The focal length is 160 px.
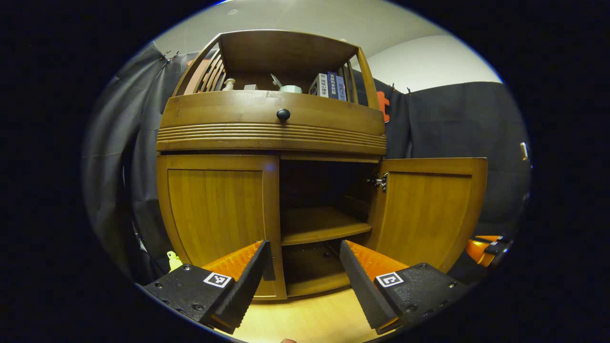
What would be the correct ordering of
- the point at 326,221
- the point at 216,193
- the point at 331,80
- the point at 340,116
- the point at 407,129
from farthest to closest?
the point at 407,129, the point at 331,80, the point at 326,221, the point at 340,116, the point at 216,193

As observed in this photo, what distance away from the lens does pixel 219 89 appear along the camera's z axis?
21.07 inches

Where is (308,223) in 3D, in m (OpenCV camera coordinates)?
(0.009, 0.166, 0.418)

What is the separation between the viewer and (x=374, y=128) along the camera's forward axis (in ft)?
1.068

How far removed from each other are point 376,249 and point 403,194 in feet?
0.645

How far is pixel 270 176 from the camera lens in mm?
277

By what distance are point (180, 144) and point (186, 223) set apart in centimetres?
18.3

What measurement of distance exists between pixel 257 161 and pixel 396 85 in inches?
57.47

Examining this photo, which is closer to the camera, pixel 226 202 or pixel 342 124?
pixel 226 202

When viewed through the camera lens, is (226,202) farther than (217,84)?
No

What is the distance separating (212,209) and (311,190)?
1.438ft

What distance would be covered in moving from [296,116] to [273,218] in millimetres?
230

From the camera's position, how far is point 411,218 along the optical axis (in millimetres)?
249

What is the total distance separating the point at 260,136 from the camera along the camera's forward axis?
25.7cm

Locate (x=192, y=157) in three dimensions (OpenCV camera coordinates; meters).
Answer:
(-0.208, -0.032, 0.226)

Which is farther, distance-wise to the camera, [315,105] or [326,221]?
[326,221]

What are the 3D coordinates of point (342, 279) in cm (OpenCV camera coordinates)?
(13.6, 43.8, 40.7)

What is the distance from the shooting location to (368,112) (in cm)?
32.0

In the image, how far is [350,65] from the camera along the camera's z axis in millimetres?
476

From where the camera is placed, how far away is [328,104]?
0.290 m

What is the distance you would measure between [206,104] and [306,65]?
0.578 m

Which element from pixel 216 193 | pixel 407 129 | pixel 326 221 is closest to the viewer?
pixel 216 193

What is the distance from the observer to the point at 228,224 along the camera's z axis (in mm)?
261
